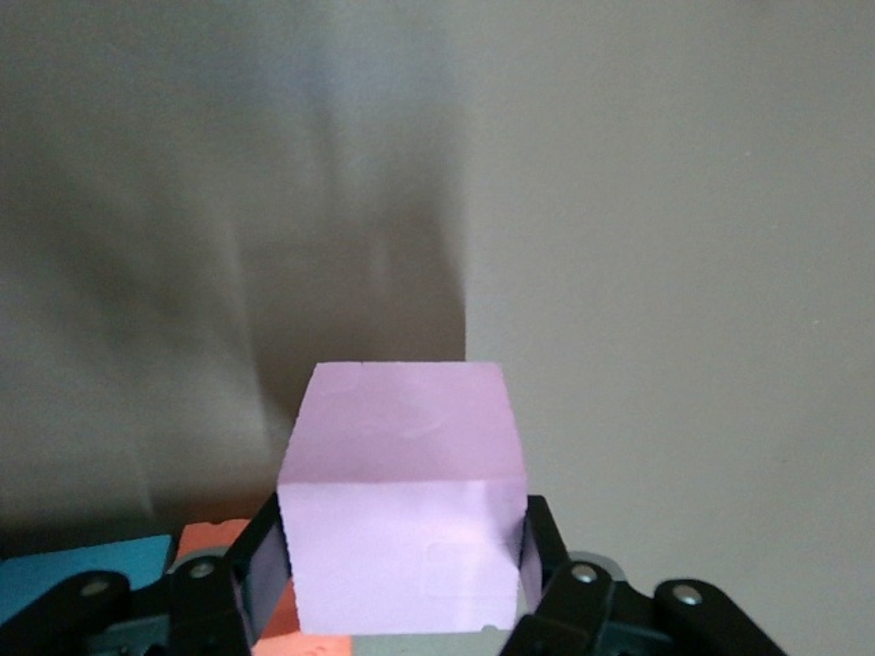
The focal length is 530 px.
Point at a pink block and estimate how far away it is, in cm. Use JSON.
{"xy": [402, 485], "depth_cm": 13.1}
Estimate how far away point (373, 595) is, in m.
0.143
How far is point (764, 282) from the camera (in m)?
0.240
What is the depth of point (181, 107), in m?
0.159
